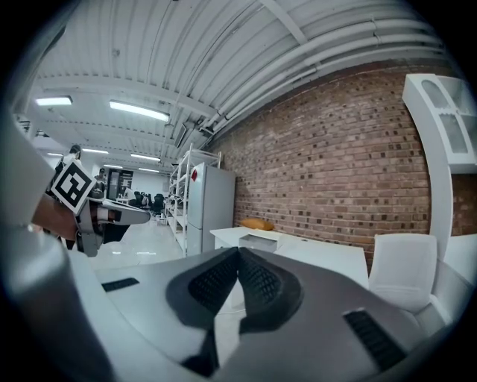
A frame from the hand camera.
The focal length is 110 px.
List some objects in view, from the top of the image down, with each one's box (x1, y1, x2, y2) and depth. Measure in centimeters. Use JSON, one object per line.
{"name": "white metal shelf", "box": [165, 143, 221, 257], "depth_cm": 232.4}
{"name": "white refrigerator", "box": [186, 163, 236, 256], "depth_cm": 143.8}
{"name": "black office chair", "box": [152, 194, 164, 216], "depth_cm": 509.7}
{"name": "orange cushion", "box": [241, 218, 274, 231], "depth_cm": 124.1}

